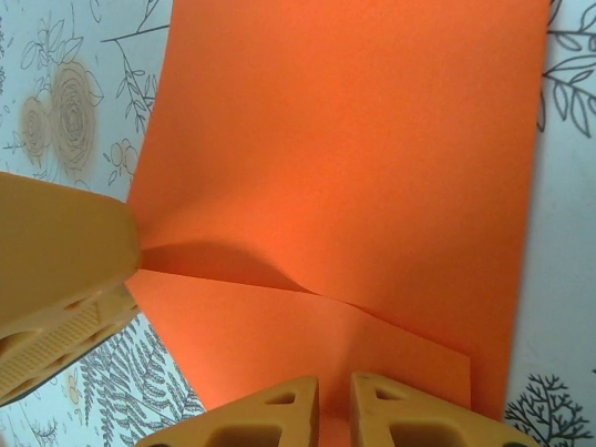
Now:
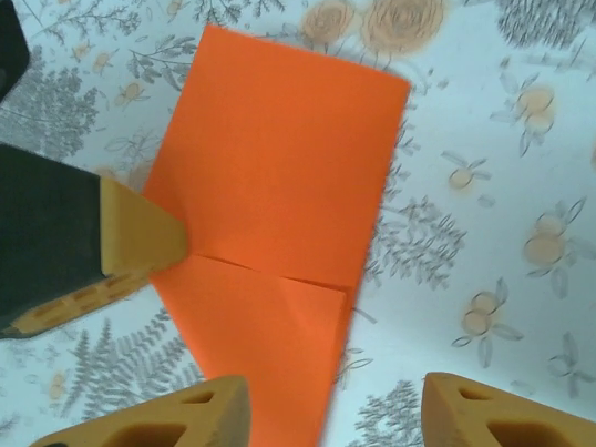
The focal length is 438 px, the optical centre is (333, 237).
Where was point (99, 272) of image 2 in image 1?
moved
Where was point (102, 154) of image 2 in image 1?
[22, 78]
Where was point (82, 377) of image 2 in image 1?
[87, 377]
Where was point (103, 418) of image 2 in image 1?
on the gripper
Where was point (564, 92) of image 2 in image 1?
out of view
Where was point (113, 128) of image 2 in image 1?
[18, 33]
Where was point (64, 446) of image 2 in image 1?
on the gripper
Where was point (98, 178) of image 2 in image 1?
moved
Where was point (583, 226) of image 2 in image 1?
out of view
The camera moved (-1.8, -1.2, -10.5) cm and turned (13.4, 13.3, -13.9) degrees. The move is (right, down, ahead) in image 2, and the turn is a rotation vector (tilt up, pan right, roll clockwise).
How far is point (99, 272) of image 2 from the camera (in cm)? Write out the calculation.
Match in image 1: it moved, so can't triangulate
Estimated depth ≈ 14.3 cm
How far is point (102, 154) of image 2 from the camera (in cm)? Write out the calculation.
Match in image 1: (22, 78)
Lens distortion: small
Without the rotation = (22, 78) rotated by (-13.4, -13.3, 13.9) degrees = (-80, 76)
Parallax in x = -80 - 102 = -182 px
Pixels from centre = -80 - 333 = -413 px
Depth = (focal length · move right - pixels from centre · move ahead) / parallax = (438 · (-1.8) - (-413) · (-10.5)) / (-182) = (-788.4 - 4336.5) / (-182) = -5124.9 / (-182) = 28.2 cm
